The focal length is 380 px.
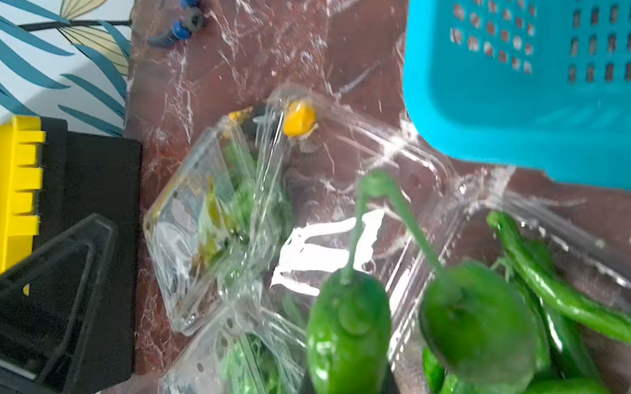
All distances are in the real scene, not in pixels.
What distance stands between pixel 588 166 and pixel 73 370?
0.24 m

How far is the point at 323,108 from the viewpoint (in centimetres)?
34.4

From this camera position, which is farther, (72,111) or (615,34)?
(72,111)

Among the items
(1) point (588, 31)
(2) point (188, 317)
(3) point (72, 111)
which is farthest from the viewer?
(3) point (72, 111)

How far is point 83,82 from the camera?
679 mm

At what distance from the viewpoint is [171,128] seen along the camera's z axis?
546 millimetres

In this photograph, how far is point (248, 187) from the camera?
32.4 centimetres

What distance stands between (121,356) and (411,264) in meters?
0.49

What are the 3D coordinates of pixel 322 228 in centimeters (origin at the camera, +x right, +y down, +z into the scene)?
(0.8, 2.4, 34.7)

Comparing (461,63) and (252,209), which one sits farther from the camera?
(252,209)

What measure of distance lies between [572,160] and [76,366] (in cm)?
23.5

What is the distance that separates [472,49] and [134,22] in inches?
25.64

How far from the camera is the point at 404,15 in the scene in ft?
0.93

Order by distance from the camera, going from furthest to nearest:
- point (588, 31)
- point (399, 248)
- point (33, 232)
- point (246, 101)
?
point (33, 232) → point (246, 101) → point (399, 248) → point (588, 31)

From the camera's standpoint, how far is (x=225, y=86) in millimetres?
455

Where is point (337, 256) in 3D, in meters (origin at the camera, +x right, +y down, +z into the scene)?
(0.020, 0.046, 0.335)

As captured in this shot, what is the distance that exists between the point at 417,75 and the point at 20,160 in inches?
20.33

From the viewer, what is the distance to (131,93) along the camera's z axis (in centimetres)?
64.6

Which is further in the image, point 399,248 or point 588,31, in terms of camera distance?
point 399,248

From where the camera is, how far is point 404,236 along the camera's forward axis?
0.947ft

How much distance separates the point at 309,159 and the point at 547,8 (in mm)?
222

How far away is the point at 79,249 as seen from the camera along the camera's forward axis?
0.737 feet

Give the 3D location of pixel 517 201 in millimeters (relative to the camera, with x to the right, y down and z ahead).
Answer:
(128, 2, 231)
